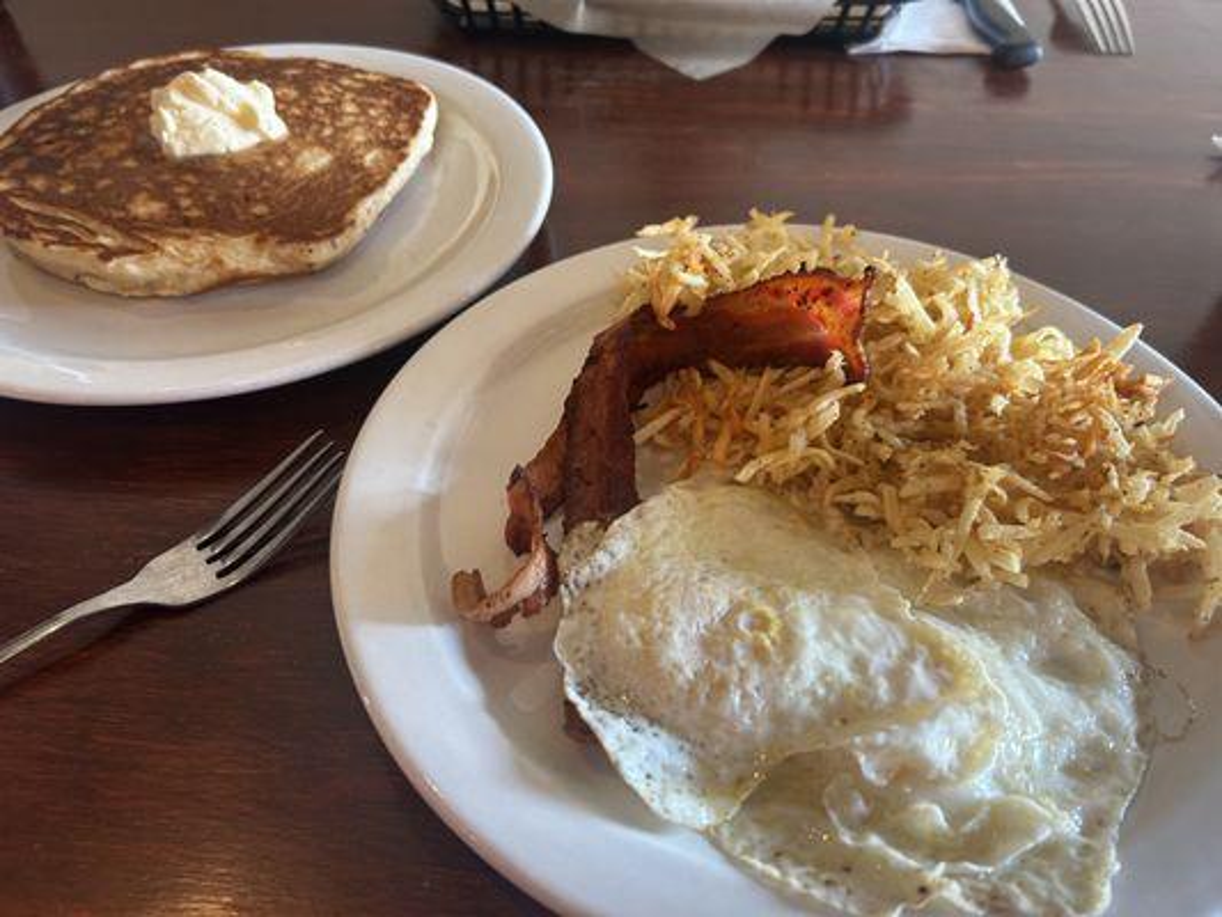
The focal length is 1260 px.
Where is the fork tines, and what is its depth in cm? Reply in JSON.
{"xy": [271, 507], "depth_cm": 31.4}
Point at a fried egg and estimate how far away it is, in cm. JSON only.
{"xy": [734, 647], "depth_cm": 25.7}
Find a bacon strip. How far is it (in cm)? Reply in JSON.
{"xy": [617, 390], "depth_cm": 30.9}
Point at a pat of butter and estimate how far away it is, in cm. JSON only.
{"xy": [212, 115], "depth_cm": 38.6}
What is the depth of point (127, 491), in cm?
32.0
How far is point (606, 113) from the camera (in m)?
0.48
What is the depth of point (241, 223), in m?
0.37
